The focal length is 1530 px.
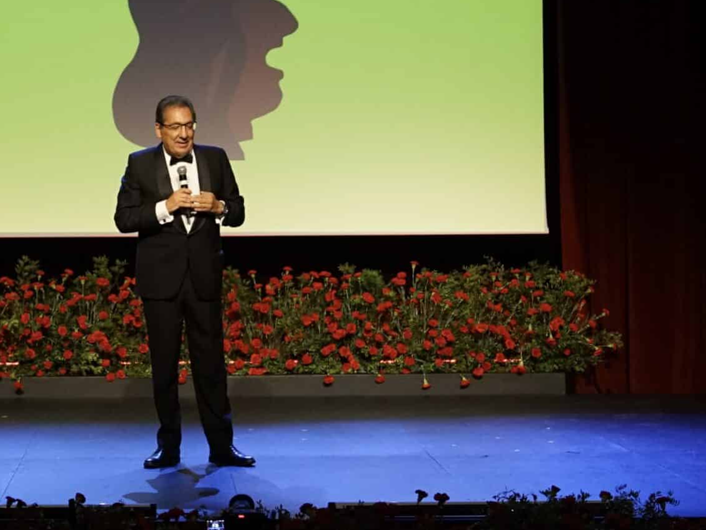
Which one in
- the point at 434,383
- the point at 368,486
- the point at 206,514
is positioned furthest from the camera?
the point at 434,383

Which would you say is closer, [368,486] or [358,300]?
[368,486]

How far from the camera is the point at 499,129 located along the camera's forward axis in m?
10.1

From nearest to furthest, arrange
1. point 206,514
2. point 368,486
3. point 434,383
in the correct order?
point 206,514 < point 368,486 < point 434,383

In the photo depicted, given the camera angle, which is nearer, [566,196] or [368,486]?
[368,486]

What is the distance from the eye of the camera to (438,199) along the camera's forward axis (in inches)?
396

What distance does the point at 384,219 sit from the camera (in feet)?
32.9

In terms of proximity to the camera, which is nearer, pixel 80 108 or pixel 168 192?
pixel 168 192

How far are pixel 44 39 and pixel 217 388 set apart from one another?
367cm

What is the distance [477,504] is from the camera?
6.28m

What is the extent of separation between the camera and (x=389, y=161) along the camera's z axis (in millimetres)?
10029

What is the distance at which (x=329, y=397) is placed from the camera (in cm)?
949

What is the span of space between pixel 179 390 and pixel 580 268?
273cm

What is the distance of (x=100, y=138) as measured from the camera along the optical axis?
9.84 m

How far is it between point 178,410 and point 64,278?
9.12 feet

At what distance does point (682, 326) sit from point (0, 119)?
4.64m

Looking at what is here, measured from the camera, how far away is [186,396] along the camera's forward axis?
31.1ft

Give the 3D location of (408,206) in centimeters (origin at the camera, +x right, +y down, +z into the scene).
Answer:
(35, -38, 1003)

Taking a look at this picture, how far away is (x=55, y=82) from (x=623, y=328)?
4034 mm

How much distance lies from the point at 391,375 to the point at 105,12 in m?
2.99

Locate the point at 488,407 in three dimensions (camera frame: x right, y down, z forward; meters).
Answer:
(0.79, 0.84, 9.20)

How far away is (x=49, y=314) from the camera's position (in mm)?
9472

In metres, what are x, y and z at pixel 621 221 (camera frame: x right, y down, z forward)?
(1.73, -0.28, 10.16)
